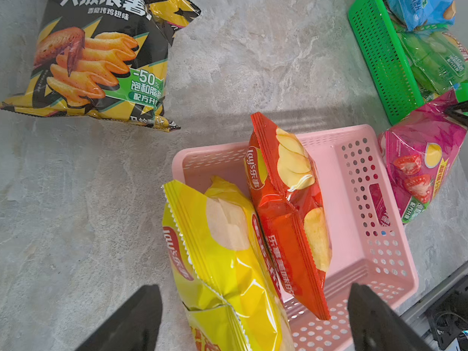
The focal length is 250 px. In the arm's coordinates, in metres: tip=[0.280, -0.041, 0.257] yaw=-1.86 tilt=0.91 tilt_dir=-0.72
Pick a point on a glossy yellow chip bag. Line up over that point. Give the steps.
Glossy yellow chip bag: pixel (225, 276)
Going straight down, the gripper lands at: (199, 273)
Error right in the image ≈ 0.015 m
Error up in the image ≈ -0.002 m
Image right, in the arm's axes = (cos(yaw), sin(yaw)) = (cos(-1.86), sin(-1.86)) = (-0.285, -0.958)
Image up, in the arm's axes = (-sin(yaw), cos(yaw)) = (0.958, -0.285)
Move = error right · image right + error up · image up = 0.015 · (-0.285, -0.958) + (-0.002) · (0.958, -0.285) = (-0.006, -0.014) m
Goal = tip + move = (0.280, -0.041) + (-0.006, -0.014) = (0.274, -0.055) m
Length of the move = √((-0.006)² + (-0.014)²) = 0.015 m
Lined up before moving (within 0.02 m)? 0.015 < 0.02, so yes
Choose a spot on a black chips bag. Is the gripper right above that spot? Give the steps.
Black chips bag: pixel (115, 13)
Going straight down, the gripper lands at: (199, 273)
Error right in the image ≈ -0.081 m
Error up in the image ≈ 0.227 m
Image right, in the arm's axes = (cos(yaw), sin(yaw)) = (cos(-1.86), sin(-1.86)) = (-0.285, -0.958)
Image up, in the arm's axes = (-sin(yaw), cos(yaw)) = (0.958, -0.285)
Move = error right · image right + error up · image up = -0.081 · (-0.285, -0.958) + 0.227 · (0.958, -0.285) = (0.241, 0.013) m
Goal = tip + move = (0.280, -0.041) + (0.241, 0.013) = (0.521, -0.028) m
Length of the move = √(0.241² + 0.013²) = 0.241 m
Lined up (within 0.02 m)? 0.241 ≥ 0.02, so no
